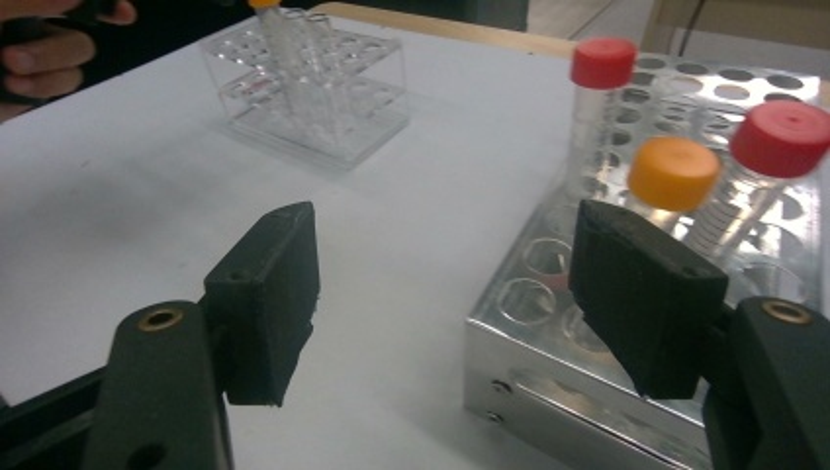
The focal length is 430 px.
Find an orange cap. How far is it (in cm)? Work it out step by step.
Pixel: (676, 167)
Edge pixels: (636, 155), (707, 191)
Span in the image = sqrt((707 - 636)^2 + (191 - 155)^2) = 80 px
Real span ≈ 2.0 cm
Depth = focal length * real span / span in the image = 430 * 2.0 / 80 = 10.8 cm
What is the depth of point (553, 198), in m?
0.19
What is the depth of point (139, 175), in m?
0.35
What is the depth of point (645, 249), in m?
0.08
